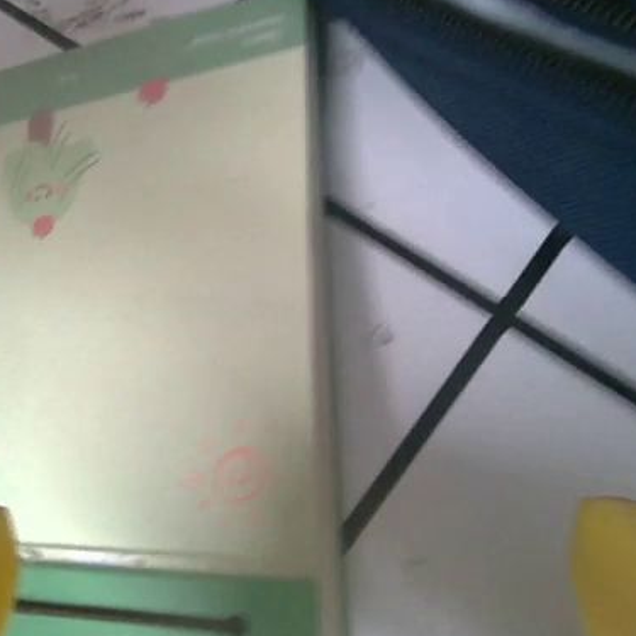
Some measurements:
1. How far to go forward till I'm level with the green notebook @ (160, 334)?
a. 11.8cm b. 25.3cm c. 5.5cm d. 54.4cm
c
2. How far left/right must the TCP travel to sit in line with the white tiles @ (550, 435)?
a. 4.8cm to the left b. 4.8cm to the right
b
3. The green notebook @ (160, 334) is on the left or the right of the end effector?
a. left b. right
a
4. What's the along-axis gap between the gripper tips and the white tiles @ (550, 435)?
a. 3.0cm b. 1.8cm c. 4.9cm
a
